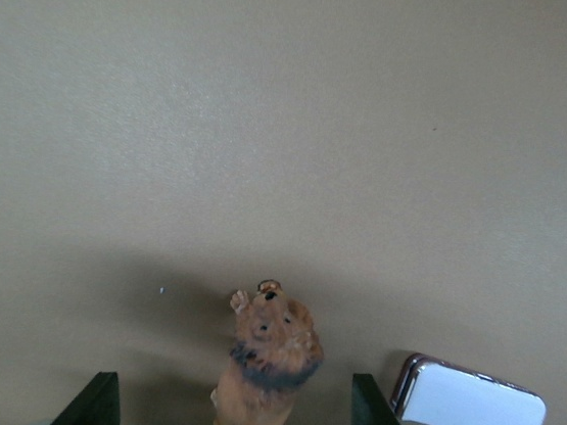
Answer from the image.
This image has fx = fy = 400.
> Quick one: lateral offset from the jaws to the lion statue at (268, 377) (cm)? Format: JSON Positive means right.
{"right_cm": 1.3}
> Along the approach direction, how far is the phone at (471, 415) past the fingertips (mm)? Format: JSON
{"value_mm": 41}
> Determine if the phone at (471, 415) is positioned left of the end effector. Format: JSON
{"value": false}
